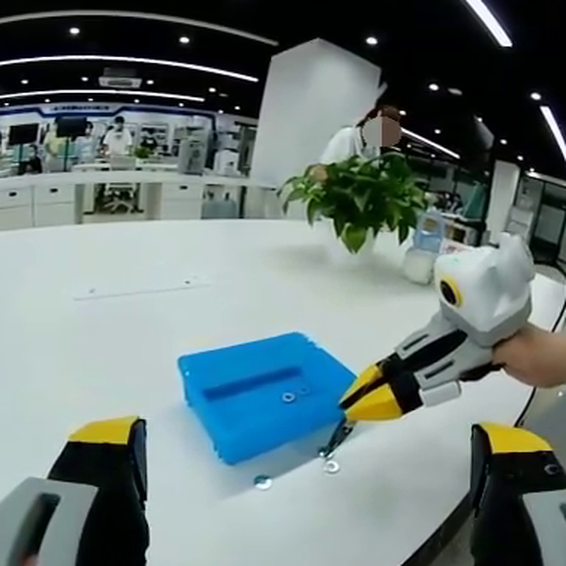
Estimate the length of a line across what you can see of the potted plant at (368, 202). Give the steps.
Physical span ~ 31.8 cm
Edges: (307, 215), (422, 192)
Span in pixels = sqrt((422 - 307)**2 + (215 - 192)**2) = 117 px
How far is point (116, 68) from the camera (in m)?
3.771
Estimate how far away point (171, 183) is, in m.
2.453
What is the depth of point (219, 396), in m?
0.326
